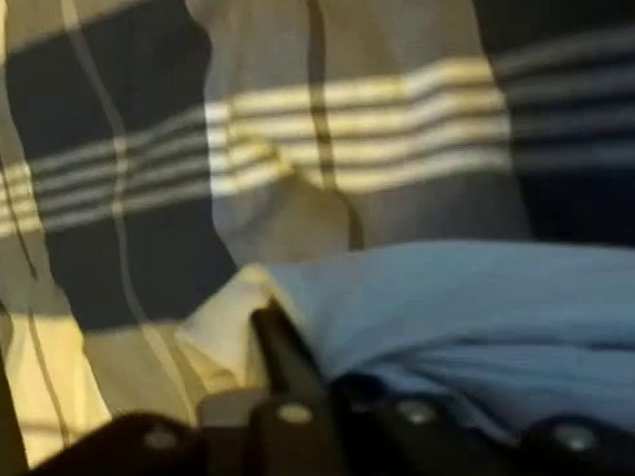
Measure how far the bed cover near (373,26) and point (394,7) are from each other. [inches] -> ~0.5 inches
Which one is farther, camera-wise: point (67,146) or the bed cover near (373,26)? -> point (67,146)
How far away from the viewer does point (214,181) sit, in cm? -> ~43.9 centimetres
